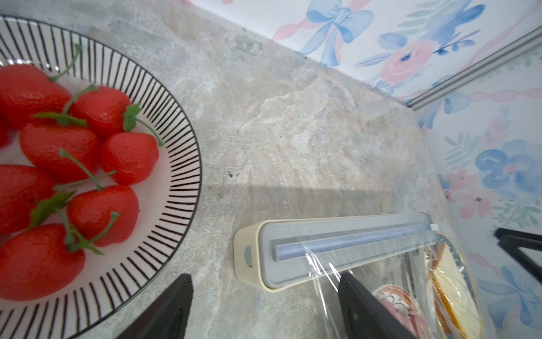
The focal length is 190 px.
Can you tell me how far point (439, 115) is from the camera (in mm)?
634

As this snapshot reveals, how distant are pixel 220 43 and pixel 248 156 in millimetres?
166

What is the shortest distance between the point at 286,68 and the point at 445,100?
621 mm

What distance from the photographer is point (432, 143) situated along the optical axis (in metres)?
0.646

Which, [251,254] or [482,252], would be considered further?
[482,252]

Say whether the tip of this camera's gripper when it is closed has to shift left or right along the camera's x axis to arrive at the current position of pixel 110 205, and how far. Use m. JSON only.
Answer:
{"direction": "left", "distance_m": 0.107}

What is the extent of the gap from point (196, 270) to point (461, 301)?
1.535 ft

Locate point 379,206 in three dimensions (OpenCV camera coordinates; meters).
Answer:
(0.221, 0.064, 0.372)

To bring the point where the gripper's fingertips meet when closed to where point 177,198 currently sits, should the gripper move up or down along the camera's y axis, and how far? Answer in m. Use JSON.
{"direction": "up", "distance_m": 0.029}

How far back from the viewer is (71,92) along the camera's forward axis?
0.490 feet

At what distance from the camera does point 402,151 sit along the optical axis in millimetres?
505

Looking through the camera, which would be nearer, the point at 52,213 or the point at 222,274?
the point at 52,213

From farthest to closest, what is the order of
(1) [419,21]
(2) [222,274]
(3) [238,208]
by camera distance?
(1) [419,21] → (3) [238,208] → (2) [222,274]

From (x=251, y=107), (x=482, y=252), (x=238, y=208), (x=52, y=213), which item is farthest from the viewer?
(x=482, y=252)

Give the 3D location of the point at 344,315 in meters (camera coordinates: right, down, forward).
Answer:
(0.036, 0.062, 0.088)

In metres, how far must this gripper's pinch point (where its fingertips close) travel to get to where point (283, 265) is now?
0.071

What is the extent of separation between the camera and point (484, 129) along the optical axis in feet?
1.808

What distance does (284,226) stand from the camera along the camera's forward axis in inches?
6.88

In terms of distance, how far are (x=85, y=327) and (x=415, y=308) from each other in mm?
389

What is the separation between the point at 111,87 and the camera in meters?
0.163

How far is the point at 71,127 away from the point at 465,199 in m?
0.877

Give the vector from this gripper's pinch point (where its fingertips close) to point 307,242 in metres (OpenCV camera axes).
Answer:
(0.038, 0.012, 0.087)

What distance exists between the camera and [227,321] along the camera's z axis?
0.179m

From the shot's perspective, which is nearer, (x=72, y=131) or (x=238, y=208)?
(x=72, y=131)

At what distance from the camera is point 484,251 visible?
1.806 ft

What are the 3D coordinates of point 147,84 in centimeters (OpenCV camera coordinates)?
(-10.8, -7.4, 17.1)

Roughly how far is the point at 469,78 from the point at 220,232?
2.677ft
